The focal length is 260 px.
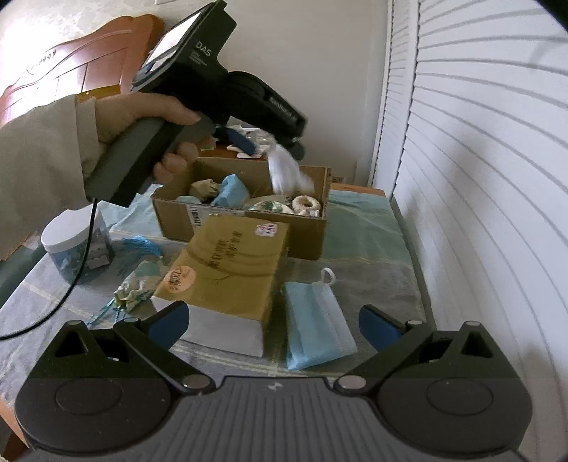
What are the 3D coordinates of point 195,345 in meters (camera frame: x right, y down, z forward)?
(-0.077, 0.093, 0.229)

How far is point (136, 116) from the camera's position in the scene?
168 millimetres

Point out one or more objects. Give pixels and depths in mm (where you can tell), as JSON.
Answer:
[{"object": "cloth-covered table", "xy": [369, 263], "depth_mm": 312}, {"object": "white cloth", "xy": [287, 172]}, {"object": "tissue pack", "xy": [227, 269], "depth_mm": 224}, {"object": "white lid", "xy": [71, 245], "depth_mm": 250}, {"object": "box", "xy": [244, 227], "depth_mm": 272}]

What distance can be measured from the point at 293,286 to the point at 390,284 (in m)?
0.12

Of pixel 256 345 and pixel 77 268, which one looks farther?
pixel 77 268

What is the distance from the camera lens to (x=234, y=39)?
2.473 ft

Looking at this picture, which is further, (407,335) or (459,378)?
(407,335)

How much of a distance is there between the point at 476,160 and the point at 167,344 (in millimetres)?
288

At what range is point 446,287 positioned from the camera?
24.3cm

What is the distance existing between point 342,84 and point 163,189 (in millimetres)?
785

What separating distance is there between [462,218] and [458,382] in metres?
0.24

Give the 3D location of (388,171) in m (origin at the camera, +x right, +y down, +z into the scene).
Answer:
(0.316, -0.211, 0.685)

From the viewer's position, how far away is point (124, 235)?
1.203 ft

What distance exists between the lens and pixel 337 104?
85.0 centimetres

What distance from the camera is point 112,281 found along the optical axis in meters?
0.29

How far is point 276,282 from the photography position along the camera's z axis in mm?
234

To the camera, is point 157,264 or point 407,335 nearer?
point 407,335

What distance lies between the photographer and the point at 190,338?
0.734 ft
